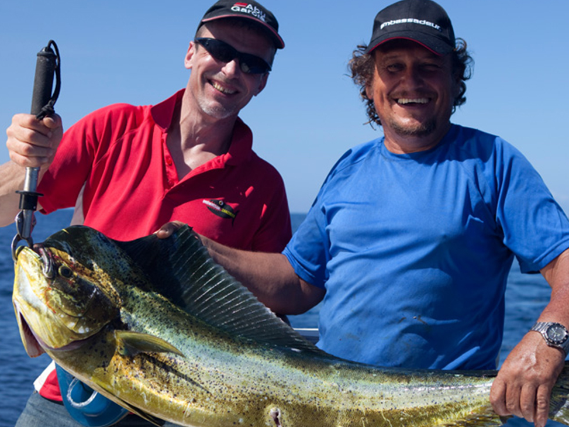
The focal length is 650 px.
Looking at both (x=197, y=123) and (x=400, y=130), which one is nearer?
(x=400, y=130)

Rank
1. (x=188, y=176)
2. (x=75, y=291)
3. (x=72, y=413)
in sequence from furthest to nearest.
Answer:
(x=188, y=176)
(x=72, y=413)
(x=75, y=291)

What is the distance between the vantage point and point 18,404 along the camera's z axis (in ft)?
31.4

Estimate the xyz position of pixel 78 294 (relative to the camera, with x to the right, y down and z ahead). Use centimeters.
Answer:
(-64, 25, 211)

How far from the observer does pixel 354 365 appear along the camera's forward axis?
2.22 meters

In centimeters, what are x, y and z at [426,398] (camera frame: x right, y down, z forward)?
(48, 62, 216)

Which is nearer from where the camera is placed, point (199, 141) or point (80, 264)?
point (80, 264)

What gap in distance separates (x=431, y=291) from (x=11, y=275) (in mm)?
26795

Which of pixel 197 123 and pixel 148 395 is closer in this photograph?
pixel 148 395

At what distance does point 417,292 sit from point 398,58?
42.4 inches

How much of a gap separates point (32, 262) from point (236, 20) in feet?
5.99

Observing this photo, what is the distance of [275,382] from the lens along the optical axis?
2.15 meters

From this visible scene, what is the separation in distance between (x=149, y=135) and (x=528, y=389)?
226 cm

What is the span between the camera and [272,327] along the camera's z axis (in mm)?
2322

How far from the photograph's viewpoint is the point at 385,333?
2680 mm

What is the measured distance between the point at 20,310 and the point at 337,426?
106 cm

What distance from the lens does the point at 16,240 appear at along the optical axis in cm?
223

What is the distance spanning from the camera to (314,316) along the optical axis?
50.8ft

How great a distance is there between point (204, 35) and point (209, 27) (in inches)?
2.0

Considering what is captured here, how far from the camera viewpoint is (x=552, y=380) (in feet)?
6.74

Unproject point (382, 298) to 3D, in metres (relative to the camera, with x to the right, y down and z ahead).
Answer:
(0.41, 0.35, 2.69)

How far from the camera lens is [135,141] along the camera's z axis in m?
3.42

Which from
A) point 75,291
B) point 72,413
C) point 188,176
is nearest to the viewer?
point 75,291
